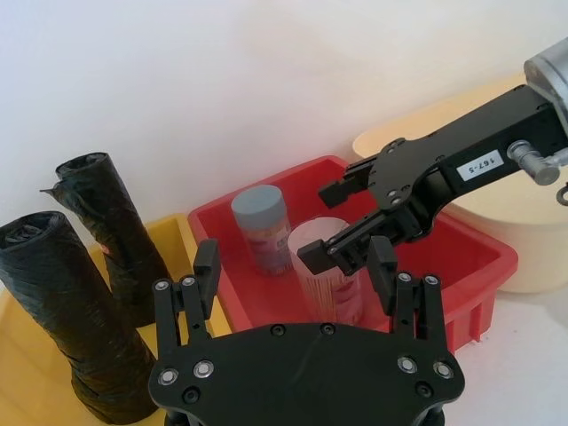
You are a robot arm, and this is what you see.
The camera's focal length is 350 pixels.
Question: Work out how far the point at (x=98, y=216) is from the camera's viewpoint.
(A) 1058 millimeters
(B) 273 millimeters
(C) 537 millimeters
Answer: (B) 273 millimeters

Question: 110 millimeters: is the point at (x=26, y=243) farther than that from the camera?
(A) Yes
(B) No
Answer: (A) Yes

Question: Can you tell how far the point at (x=17, y=51) is from the camera?
(A) 444 millimeters
(B) 278 millimeters
Answer: (B) 278 millimeters

Question: Distance of the point at (x=280, y=145) from the lens?
(A) 228 millimeters
(B) 73 millimeters
(C) 129 millimeters
(D) 404 millimeters
Answer: (D) 404 millimeters

Question: Please tell me whether the point at (x=469, y=378) or the point at (x=17, y=234) is farther from the camera.
(A) the point at (x=469, y=378)
(B) the point at (x=17, y=234)
Answer: (A) the point at (x=469, y=378)

Question: What's the distance between the point at (x=409, y=363) and the point at (x=280, y=145)?
(A) 164 millimeters
(B) 323 millimeters
(C) 637 millimeters
(D) 1256 millimeters
Answer: (B) 323 millimeters

